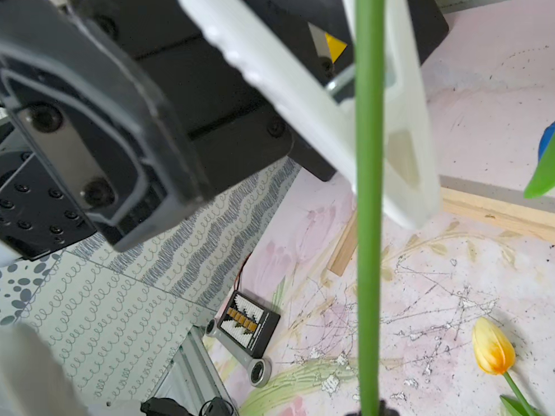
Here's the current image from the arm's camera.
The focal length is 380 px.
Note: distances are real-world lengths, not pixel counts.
From point x=211, y=215 to point x=185, y=317 it is 19.8 centimetres.
The camera is separated from point x=292, y=389 by 50.4 centimetres.
Straight-line distance, point x=299, y=303 to point x=252, y=230: 26.8 centimetres.
Measured in 3D, the distance from point x=206, y=326 to point x=292, y=389 is 35.3 centimetres.
Comparing point x=185, y=317 with point x=88, y=152, the object at greater depth is point x=185, y=317.
